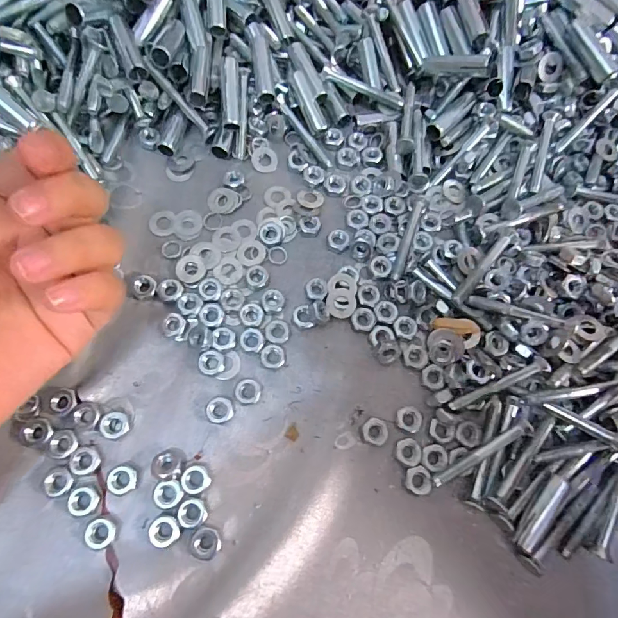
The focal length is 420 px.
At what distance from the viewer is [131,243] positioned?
0.780 ft

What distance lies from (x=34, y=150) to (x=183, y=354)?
0.382 ft

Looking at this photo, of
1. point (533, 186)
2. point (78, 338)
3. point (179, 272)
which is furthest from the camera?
point (533, 186)

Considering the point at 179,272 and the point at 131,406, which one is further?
the point at 179,272

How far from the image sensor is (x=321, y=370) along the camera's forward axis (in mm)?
224

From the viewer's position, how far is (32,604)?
0.578 ft

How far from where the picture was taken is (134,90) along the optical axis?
24.8 cm

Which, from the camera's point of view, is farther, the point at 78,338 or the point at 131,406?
the point at 131,406

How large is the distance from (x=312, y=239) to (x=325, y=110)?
9.6 cm

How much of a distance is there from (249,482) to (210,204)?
0.517 ft

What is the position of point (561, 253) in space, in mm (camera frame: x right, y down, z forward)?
(144, -32, 244)

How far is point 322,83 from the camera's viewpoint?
10.55 inches

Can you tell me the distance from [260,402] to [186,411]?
3.8 cm

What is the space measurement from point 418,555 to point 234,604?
0.088 m

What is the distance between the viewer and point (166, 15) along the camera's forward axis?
25.3cm

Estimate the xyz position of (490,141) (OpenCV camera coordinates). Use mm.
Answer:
(116, -108, 272)

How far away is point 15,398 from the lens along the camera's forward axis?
0.489ft

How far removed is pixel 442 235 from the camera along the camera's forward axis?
0.855ft

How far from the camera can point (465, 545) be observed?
0.669ft

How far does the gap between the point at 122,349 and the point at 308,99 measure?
186 mm

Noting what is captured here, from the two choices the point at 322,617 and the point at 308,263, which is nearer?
the point at 322,617

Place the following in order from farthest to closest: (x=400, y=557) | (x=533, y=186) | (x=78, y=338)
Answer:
(x=533, y=186) > (x=400, y=557) > (x=78, y=338)

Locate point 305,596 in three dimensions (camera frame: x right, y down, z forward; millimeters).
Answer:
(-2, 131, 190)
